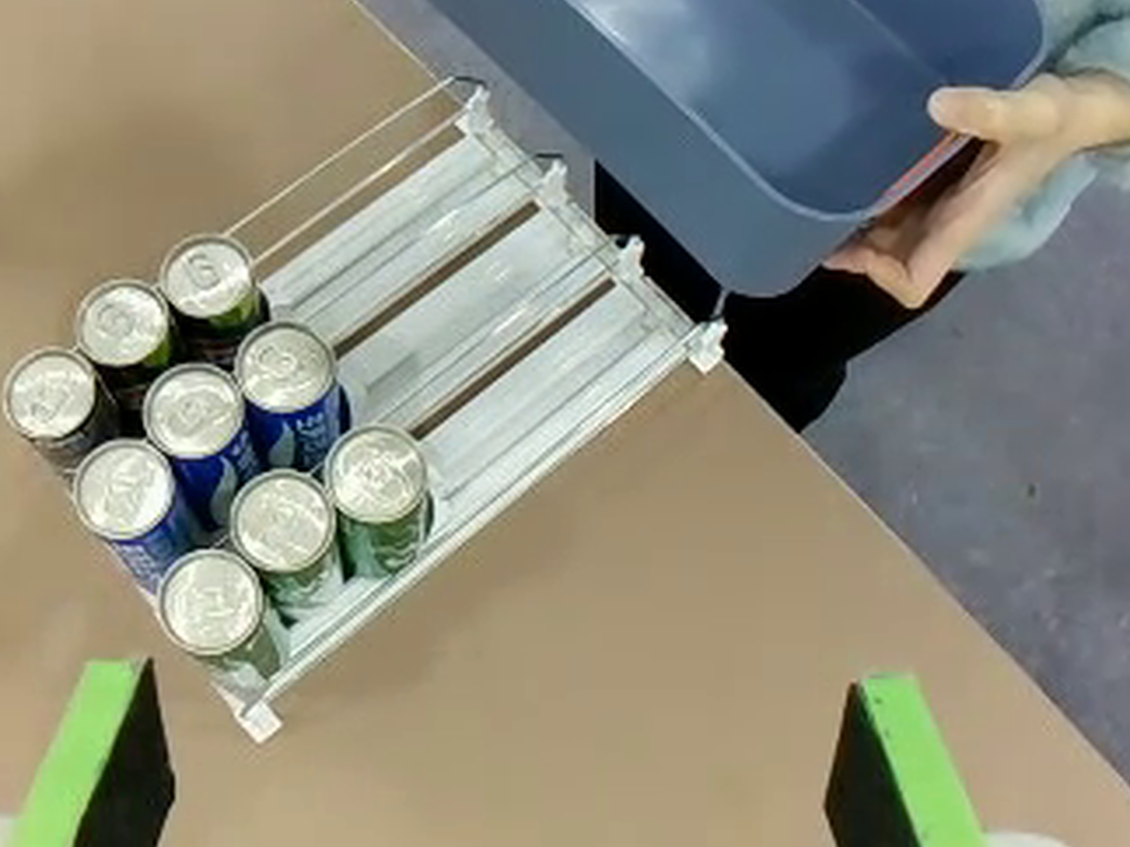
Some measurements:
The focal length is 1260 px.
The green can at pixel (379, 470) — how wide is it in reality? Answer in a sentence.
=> My estimate is 45 mm.
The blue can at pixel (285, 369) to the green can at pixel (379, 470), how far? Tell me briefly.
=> Around 73 mm.
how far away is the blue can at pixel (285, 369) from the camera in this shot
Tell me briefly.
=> Depth: 639 mm.
